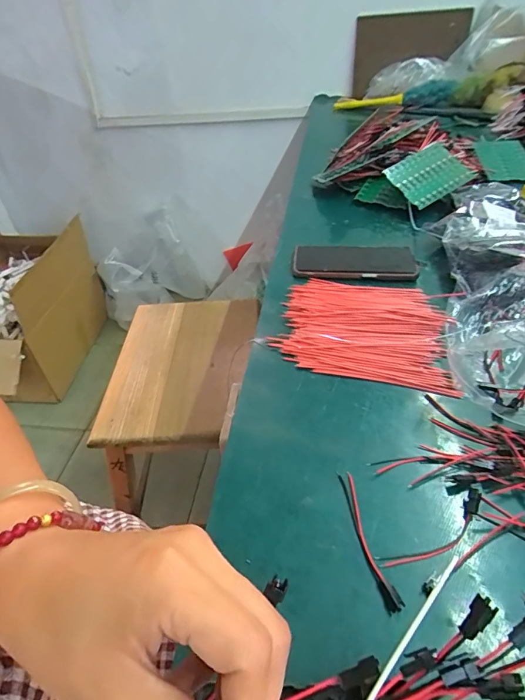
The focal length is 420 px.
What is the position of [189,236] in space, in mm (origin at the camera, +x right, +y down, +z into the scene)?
(-266, -413, 1518)

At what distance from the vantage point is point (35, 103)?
53.07 inches

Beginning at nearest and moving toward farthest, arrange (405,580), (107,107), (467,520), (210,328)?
(405,580) → (467,520) → (210,328) → (107,107)

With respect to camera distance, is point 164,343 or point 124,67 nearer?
point 164,343

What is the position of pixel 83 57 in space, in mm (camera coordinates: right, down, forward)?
(-543, -890, 1269)

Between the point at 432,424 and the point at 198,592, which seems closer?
the point at 198,592

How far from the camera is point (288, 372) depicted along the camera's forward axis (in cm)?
42.4

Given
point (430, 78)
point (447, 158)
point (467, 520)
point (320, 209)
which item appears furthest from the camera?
point (430, 78)

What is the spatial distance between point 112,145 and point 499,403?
144.7cm

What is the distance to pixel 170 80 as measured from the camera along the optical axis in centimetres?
133.5

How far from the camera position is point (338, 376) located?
41.8 centimetres

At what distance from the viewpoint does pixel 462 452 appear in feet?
1.145

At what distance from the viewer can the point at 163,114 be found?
53.53 inches

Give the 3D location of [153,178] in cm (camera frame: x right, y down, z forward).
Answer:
(-37.5, -59.2, 143.9)

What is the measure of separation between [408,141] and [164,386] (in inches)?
22.97

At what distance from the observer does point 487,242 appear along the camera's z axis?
0.502 meters

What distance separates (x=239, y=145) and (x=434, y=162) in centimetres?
86.3

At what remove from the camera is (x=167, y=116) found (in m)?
1.362

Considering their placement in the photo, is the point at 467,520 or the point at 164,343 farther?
the point at 164,343

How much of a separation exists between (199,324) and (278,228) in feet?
1.996

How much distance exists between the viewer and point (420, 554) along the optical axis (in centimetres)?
29.2

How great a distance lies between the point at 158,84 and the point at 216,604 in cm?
155.3

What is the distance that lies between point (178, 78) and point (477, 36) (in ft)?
2.914
